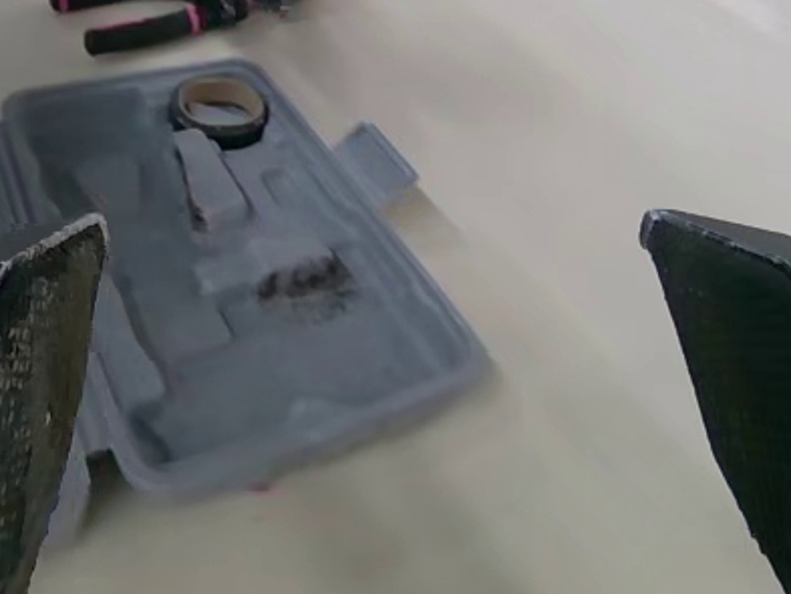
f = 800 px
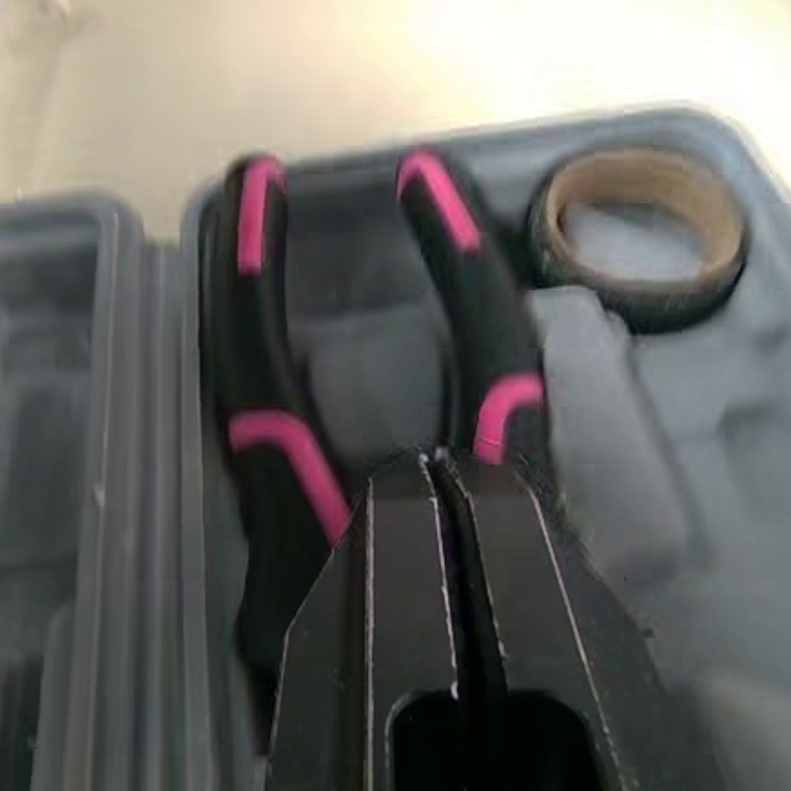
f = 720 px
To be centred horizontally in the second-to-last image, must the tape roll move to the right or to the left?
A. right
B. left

A

